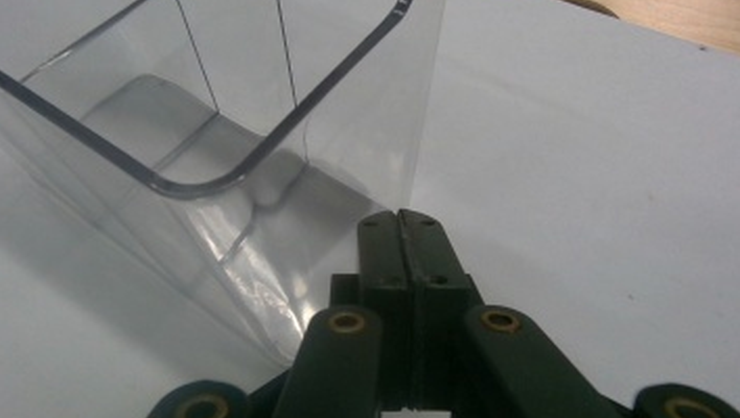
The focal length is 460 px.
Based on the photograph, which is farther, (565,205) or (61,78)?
(61,78)

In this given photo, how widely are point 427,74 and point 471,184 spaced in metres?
0.056

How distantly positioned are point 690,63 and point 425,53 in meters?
0.109

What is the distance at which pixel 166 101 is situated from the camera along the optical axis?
175 millimetres

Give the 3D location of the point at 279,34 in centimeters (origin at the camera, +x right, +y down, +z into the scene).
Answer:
(-4.0, -7.6, 19.9)

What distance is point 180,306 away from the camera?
130mm

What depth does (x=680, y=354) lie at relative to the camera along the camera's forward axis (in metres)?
0.127

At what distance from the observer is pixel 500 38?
200 mm

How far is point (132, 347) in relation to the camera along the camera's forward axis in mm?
126

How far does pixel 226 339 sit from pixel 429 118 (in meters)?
0.107

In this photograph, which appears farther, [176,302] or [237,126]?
[237,126]

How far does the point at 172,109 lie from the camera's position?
173 mm

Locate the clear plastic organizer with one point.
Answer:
(226, 107)

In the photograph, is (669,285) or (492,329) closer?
(492,329)

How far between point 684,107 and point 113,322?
21.4 cm

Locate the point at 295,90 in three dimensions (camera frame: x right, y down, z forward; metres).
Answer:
(-0.030, -0.047, 0.182)

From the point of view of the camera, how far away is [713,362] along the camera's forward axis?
12.6 centimetres

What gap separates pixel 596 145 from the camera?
16.8cm
